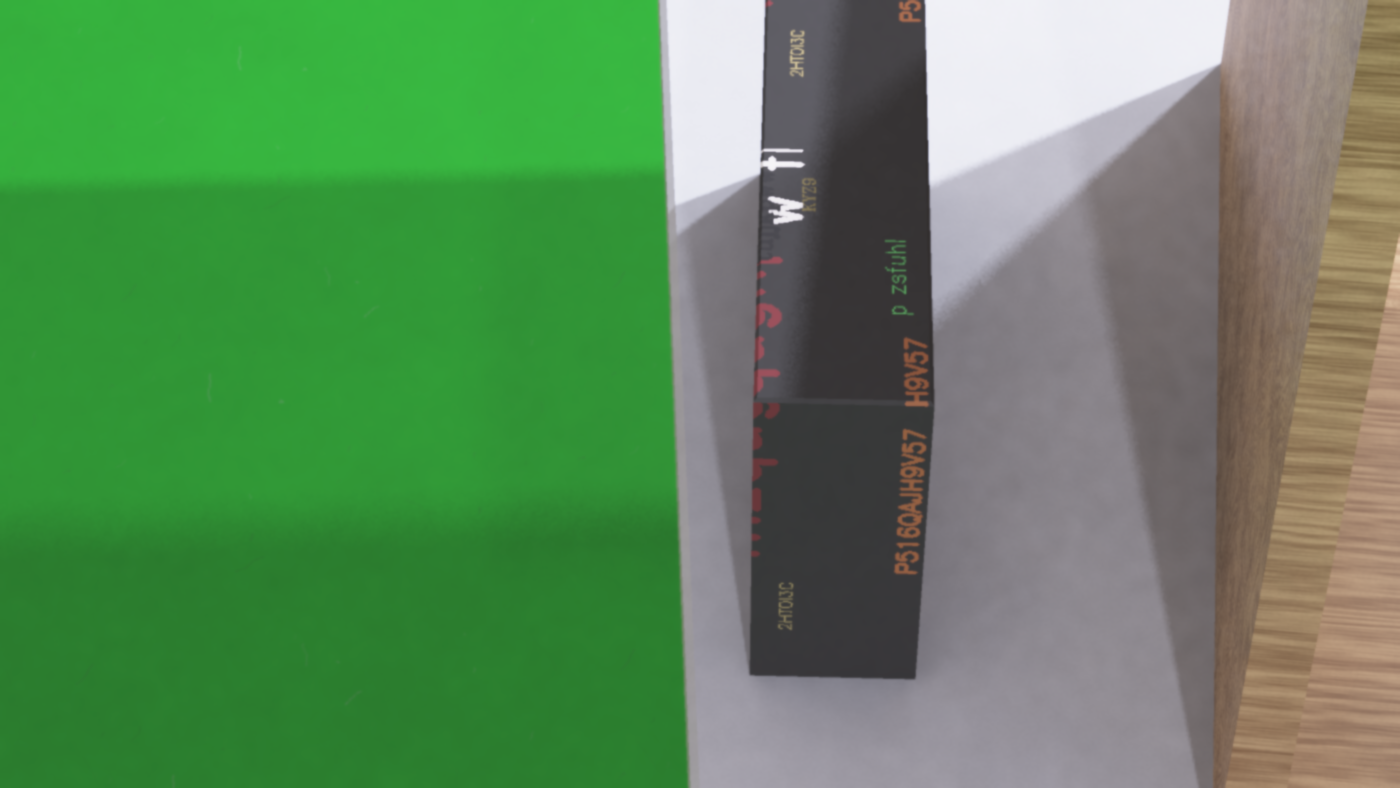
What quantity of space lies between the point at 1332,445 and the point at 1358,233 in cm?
5.5

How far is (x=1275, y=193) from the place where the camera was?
71.7 centimetres

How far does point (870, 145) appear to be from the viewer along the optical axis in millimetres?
765

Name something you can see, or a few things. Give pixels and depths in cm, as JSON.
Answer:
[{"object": "box", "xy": [842, 341], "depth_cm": 72.2}]

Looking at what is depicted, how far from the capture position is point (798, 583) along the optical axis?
753 millimetres

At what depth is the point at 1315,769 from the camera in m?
0.743

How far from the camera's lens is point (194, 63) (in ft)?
6.199

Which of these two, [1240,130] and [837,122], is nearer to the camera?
[837,122]

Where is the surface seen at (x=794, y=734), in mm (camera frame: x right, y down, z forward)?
(21, 77, 766)

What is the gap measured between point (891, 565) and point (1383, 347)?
15.9cm

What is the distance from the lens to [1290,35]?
2.332 ft

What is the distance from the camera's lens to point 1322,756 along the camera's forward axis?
0.745 m

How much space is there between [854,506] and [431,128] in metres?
1.145

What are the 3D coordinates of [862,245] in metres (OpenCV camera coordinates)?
(0.035, -0.032, 0.742)

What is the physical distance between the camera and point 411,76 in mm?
1881

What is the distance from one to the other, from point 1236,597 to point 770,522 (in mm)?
102

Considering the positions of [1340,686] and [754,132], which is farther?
[754,132]

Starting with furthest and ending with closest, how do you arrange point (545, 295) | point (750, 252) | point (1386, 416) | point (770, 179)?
point (545, 295) > point (750, 252) > point (1386, 416) > point (770, 179)
